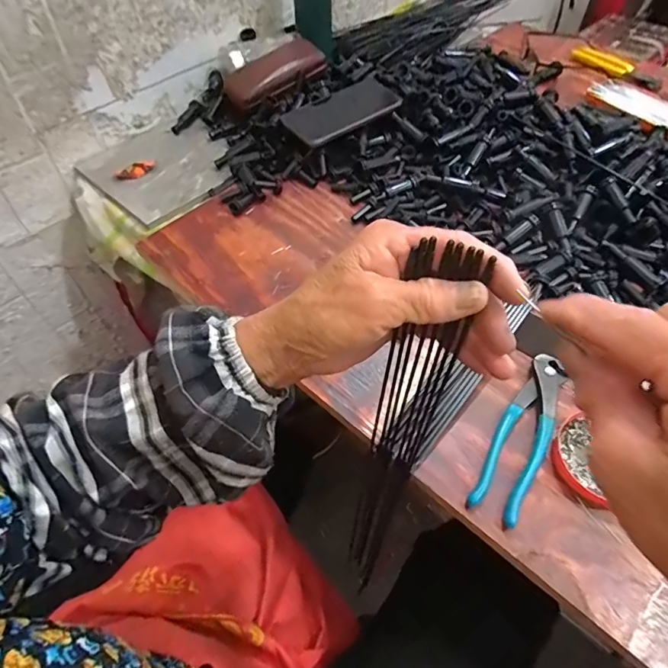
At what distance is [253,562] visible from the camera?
53.0 centimetres

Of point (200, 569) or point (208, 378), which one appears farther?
point (200, 569)

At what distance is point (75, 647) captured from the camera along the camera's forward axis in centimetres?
22.7

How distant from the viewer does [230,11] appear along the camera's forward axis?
2.415ft

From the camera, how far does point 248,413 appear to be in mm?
257

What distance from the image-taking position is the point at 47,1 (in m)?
0.553

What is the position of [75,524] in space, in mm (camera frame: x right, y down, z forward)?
(-151, 111, 265)

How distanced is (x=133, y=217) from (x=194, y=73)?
30.0 cm

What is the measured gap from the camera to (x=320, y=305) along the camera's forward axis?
0.234 metres

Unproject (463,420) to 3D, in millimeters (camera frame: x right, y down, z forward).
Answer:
(118, 79, 411)

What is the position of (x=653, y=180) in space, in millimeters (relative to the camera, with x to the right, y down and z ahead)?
(393, -189, 557)

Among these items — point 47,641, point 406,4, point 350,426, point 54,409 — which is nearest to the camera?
point 47,641

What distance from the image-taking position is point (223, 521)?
0.553m

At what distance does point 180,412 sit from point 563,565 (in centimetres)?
30.3

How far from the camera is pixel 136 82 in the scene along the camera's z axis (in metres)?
0.694

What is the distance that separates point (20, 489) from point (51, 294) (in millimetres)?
635

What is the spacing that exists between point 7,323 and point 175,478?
627mm

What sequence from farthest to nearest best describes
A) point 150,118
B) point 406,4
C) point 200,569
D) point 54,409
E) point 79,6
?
point 406,4 → point 150,118 → point 79,6 → point 200,569 → point 54,409

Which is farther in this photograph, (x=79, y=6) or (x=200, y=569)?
(x=79, y=6)

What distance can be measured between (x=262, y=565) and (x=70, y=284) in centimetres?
57.7

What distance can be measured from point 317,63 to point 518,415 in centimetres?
61.1

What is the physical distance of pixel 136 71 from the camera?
2.245 ft

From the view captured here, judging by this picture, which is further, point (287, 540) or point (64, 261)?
point (64, 261)
